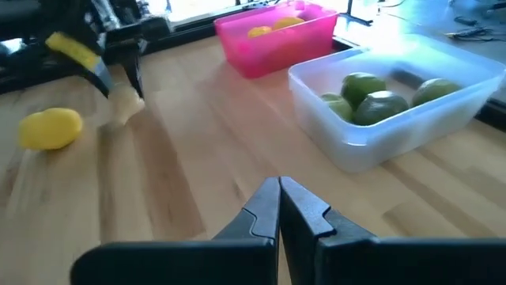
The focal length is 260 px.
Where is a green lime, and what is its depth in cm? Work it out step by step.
Location: (383, 104)
Endpoints: (353, 116), (400, 96)
Size in pixels = sqrt((400 - 353)^2 + (116 - 96)^2) = 51 px
Physical size ≈ 5.1 cm
Depth = focal length * physical size / size in pixels = 260 * 5.1 / 51 = 26.0 cm
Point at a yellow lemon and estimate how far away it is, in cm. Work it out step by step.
Location: (51, 127)
Endpoints: (50, 108), (50, 149)
Size in pixels = 149 - 108 = 41 px
Physical size ≈ 5.0 cm
Depth = focal length * physical size / size in pixels = 260 * 5.0 / 41 = 31.7 cm
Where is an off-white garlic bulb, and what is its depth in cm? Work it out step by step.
Location: (125, 101)
Endpoints: (112, 111), (136, 91)
Size in pixels = sqrt((136 - 112)^2 + (111 - 91)^2) = 31 px
Physical size ≈ 4.5 cm
Depth = focal length * physical size / size in pixels = 260 * 4.5 / 31 = 37.7 cm
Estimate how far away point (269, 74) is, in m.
0.42
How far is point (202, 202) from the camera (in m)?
0.25
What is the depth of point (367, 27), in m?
2.74
